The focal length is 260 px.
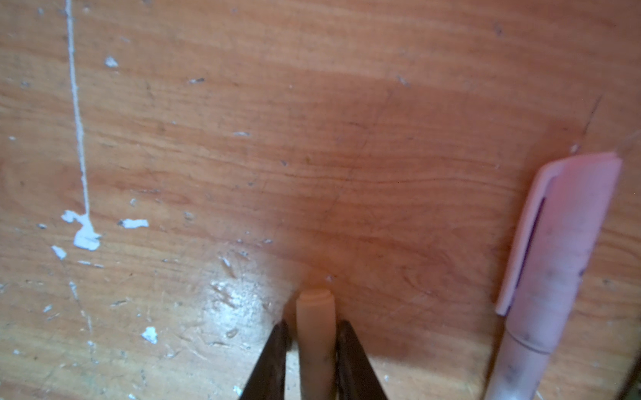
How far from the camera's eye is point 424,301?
0.095 m

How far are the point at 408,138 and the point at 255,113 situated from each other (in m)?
0.051

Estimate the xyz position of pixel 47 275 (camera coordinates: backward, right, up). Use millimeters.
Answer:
(-100, -109, -28)

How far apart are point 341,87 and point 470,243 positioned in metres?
0.066

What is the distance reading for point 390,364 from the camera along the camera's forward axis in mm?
101

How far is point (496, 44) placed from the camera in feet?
0.256

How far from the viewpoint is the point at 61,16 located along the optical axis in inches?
3.17

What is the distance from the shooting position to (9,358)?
10.8 cm

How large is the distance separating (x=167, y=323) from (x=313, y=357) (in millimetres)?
60

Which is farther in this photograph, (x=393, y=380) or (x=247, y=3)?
(x=393, y=380)

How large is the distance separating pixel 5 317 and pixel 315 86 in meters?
0.154

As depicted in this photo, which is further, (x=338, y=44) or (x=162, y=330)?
(x=162, y=330)

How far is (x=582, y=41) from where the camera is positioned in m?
0.077

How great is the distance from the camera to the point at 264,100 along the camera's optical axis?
0.274ft

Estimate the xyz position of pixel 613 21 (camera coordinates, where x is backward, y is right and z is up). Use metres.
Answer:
(-0.076, 0.085, 0.049)

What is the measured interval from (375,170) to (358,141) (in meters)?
0.011

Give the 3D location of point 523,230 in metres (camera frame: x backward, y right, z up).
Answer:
(-0.084, 0.064, -0.009)

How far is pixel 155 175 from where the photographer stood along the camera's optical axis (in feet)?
0.296

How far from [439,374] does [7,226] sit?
17.5 cm

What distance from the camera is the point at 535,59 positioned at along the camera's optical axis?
0.079 meters
